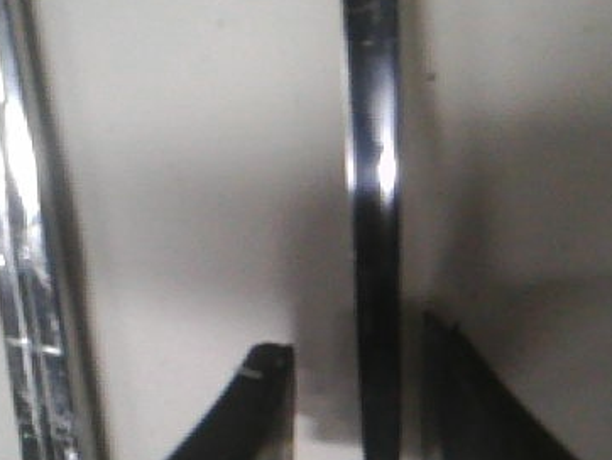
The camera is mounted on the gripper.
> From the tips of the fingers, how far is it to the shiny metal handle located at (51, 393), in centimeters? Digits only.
5.9
